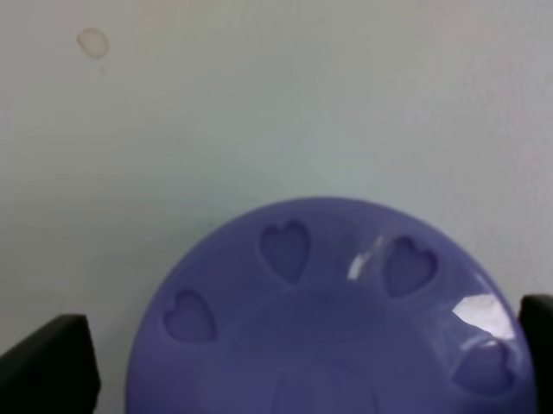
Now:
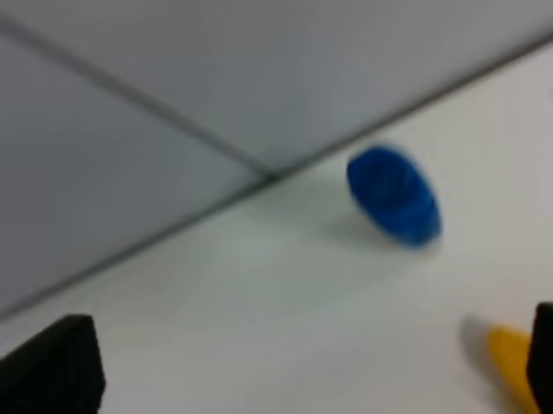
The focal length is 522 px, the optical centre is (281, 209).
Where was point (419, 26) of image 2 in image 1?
out of view
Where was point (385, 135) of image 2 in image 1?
out of view
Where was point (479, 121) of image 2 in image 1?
out of view
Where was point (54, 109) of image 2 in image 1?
out of view
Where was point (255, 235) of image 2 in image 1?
out of view
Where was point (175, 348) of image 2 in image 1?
out of view
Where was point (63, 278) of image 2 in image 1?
out of view
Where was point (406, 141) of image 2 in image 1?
out of view
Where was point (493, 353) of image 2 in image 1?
out of view
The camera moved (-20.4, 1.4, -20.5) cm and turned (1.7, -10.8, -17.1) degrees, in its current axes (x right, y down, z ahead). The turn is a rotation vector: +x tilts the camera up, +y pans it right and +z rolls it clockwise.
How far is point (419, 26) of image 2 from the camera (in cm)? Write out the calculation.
Same point in image 1: out of view, so can't triangulate
Depth by eye ≈ 33.8 cm
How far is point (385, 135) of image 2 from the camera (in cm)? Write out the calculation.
Same point in image 1: out of view, so can't triangulate
Depth by eye ≈ 39.4 cm
